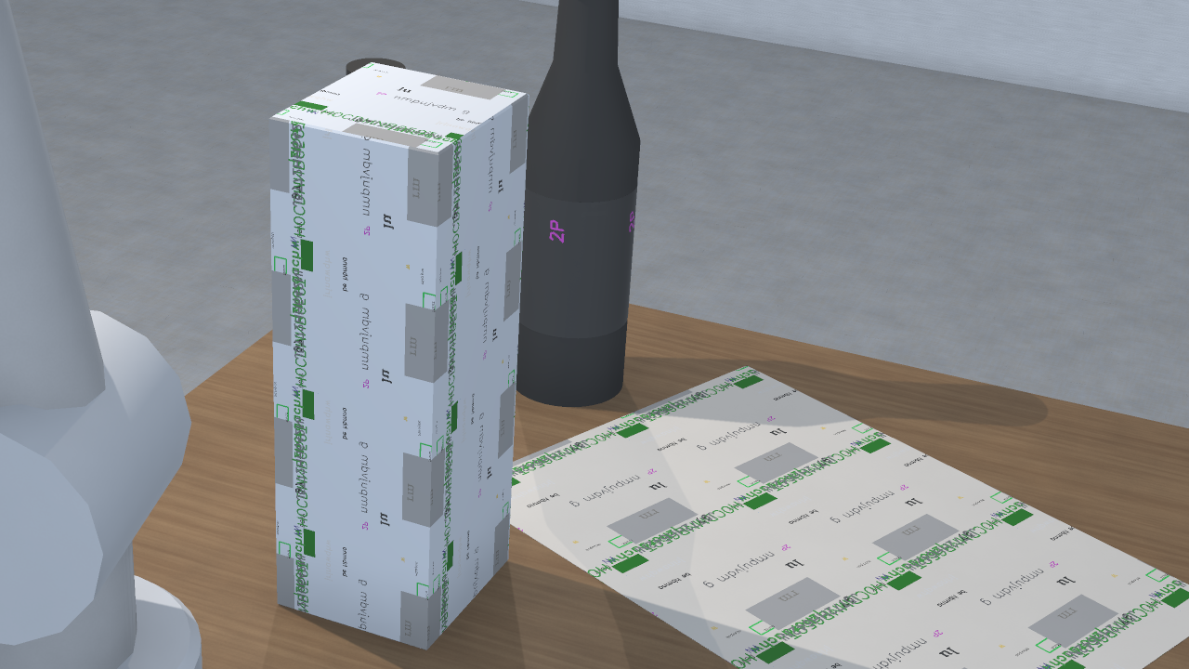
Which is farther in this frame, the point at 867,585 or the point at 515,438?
the point at 515,438

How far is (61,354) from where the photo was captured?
0.670 m

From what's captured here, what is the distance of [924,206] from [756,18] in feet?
2.664

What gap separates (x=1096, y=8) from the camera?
337.8 centimetres

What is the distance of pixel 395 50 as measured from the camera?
11.308 ft

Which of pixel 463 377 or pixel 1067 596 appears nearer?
pixel 463 377

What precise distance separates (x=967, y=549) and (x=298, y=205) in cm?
36.2

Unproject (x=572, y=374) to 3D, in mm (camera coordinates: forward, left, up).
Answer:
(1002, 11, -21)

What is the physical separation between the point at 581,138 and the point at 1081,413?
1.025 feet

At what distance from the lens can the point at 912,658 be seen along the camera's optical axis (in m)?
0.826

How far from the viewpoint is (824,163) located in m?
3.064

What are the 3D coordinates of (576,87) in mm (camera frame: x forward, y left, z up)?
(946, 9, 120)

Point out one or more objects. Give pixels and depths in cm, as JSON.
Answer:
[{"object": "box", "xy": [395, 345], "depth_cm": 75.5}]

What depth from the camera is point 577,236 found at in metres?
0.968

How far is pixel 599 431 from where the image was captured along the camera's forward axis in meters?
0.988

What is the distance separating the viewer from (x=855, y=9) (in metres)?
3.533

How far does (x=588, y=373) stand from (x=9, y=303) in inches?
15.87
